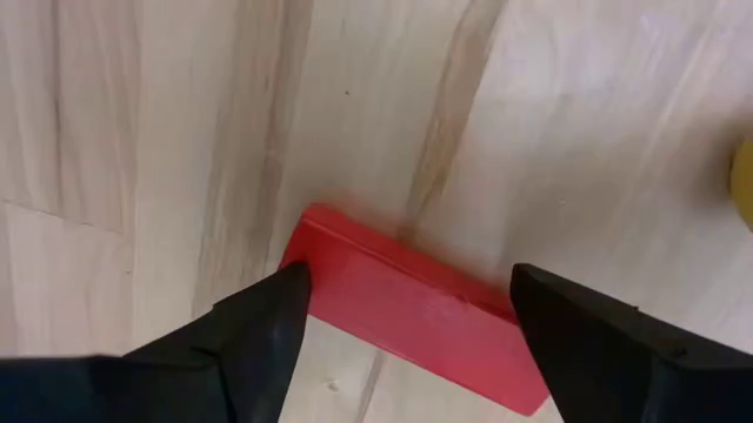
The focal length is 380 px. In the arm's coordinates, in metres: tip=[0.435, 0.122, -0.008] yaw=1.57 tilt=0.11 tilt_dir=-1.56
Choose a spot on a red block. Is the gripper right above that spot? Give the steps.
Red block: pixel (391, 295)
Spot straight below the gripper: (415, 278)
Offset right in the image ≈ -0.006 m
Offset up in the image ≈ 0.002 m
Image right, in the arm's axes = (cos(yaw), sin(yaw)) = (cos(1.57), sin(1.57)) = (0.001, 1.000)
Image up, in the arm's axes = (-sin(yaw), cos(yaw)) = (-1.000, 0.001)
Move = offset right × image right + offset up × image up = -0.006 × (0.001, 1.000) + 0.002 × (-1.000, 0.001) = (-0.002, -0.006) m
Goal = tip + move = (0.435, 0.122) + (-0.002, -0.006) = (0.433, 0.116) m
Distance to move = √((-0.002)² + (-0.006)²) = 0.006 m
Lined up (within 0.02 m)? 0.006 < 0.02, so yes
